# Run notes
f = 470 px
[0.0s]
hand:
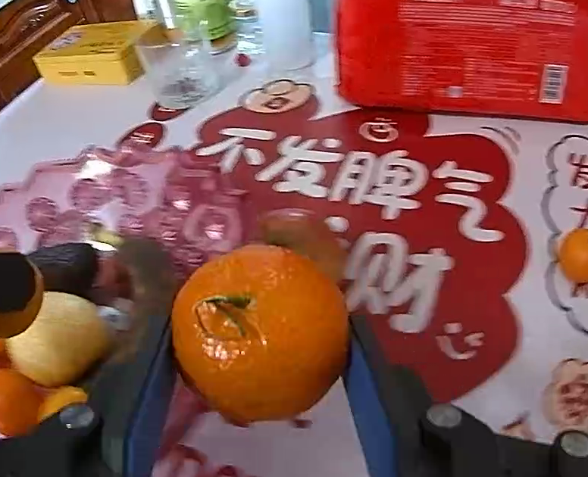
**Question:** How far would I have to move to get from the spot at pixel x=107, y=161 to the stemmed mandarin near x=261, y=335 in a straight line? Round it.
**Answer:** 30 cm

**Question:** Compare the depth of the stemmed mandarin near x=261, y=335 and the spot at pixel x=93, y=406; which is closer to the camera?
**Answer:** The spot at pixel x=93, y=406

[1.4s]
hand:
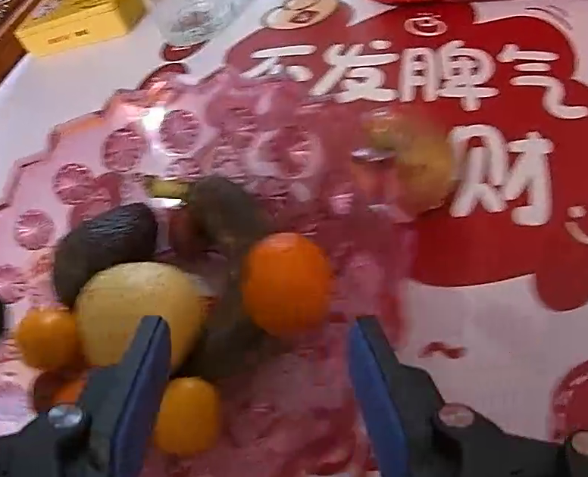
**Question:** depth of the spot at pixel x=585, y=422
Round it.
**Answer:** 19 cm

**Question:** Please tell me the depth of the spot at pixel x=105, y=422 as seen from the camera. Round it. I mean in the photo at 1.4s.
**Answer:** 8 cm

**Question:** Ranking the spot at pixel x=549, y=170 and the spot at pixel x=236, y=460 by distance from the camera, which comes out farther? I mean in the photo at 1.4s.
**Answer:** The spot at pixel x=549, y=170

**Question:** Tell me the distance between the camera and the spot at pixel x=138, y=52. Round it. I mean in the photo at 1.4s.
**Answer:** 45 cm

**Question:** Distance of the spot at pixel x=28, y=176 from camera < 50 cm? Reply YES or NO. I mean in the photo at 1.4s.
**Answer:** YES

